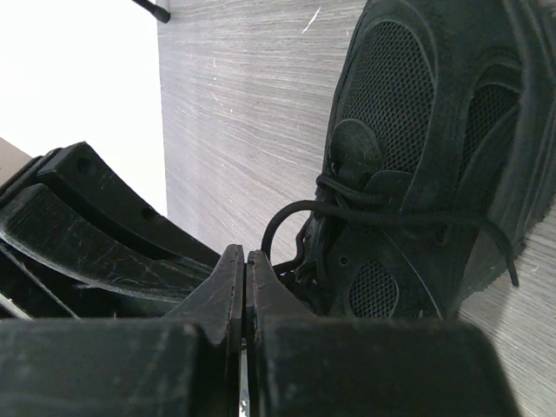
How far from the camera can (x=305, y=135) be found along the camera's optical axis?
0.307 meters

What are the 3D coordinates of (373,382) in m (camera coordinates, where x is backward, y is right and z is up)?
(-0.031, 0.008, -0.014)

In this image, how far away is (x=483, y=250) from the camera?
0.160 meters

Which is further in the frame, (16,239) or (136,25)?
(136,25)

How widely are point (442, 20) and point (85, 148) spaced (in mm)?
140

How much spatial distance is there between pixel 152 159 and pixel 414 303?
2.245 ft

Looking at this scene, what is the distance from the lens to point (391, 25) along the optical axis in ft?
0.477

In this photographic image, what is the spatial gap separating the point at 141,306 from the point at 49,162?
0.220ft

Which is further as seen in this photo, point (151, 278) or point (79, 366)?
point (151, 278)

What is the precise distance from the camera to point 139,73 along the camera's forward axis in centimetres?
67.3

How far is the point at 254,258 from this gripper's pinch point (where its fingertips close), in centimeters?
2.8

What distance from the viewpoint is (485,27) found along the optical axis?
13.1 centimetres

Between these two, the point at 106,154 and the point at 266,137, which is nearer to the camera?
the point at 266,137

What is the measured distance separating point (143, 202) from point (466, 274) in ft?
0.462

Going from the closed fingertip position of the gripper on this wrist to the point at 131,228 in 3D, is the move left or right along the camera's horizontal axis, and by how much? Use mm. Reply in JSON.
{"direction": "left", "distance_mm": 45}

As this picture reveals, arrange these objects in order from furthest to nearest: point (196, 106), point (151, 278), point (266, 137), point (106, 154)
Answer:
point (106, 154) → point (196, 106) → point (266, 137) → point (151, 278)

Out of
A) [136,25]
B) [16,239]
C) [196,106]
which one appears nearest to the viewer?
[16,239]

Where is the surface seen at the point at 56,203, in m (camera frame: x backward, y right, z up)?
(-0.128, -0.078, 0.002)

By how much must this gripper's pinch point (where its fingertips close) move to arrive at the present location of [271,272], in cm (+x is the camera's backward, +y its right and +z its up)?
(3.9, 1.1, -0.1)

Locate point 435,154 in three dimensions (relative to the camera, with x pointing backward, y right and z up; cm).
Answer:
(-13.8, 5.6, 2.0)

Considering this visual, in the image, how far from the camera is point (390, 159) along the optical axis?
14.6 cm

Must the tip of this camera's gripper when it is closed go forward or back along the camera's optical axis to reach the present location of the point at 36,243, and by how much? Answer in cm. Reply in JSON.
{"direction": "back", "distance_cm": 3.2}

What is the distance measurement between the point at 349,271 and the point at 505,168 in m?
0.070

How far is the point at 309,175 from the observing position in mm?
311

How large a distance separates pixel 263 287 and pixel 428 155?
0.268ft

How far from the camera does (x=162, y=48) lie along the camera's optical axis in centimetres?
59.1

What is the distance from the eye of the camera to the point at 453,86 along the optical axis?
13.2 cm
